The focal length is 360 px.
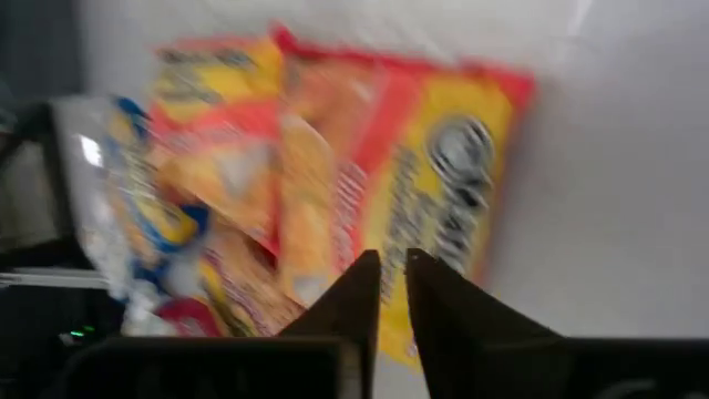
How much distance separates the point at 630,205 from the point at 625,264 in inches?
0.86

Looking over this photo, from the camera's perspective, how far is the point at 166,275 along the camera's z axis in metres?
0.376

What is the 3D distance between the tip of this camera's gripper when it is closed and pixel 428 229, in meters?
0.036

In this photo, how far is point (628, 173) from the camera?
11.9 cm

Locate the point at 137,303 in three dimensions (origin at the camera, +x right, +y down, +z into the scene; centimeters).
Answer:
(-23.3, 10.8, 37.9)

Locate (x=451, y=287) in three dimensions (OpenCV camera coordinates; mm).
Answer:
(21, 18, 76)

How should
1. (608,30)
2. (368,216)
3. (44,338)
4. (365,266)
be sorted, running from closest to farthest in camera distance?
(365,266)
(608,30)
(368,216)
(44,338)

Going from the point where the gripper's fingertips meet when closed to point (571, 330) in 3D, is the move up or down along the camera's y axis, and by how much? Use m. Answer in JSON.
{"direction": "down", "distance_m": 0.034}

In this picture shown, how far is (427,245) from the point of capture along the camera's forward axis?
14.1cm

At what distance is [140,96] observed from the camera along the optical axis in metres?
0.321

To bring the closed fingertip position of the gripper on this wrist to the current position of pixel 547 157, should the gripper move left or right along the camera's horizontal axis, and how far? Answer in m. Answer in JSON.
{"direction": "right", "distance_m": 0.061}

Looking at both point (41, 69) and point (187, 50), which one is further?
point (41, 69)

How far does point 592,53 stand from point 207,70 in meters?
0.181

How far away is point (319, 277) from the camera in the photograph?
0.584ft

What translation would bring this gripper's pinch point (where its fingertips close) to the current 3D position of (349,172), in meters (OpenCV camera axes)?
(-0.013, -0.031, 0.044)

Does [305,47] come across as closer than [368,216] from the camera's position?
No

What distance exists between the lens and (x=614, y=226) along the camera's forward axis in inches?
4.94

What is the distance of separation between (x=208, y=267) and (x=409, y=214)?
17.3 centimetres

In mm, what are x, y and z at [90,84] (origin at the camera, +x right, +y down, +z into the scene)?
(-289, -127, 384)

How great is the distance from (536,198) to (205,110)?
0.171 meters

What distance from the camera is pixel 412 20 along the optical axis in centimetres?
14.9

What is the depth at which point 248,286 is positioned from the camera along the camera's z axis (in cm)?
22.8

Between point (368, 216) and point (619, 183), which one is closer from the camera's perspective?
point (619, 183)

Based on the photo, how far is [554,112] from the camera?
0.127m

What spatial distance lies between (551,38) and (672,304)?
10.0 cm

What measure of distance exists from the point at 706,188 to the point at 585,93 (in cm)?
4.5

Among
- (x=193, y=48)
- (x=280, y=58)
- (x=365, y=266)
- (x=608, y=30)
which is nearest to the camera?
(x=365, y=266)
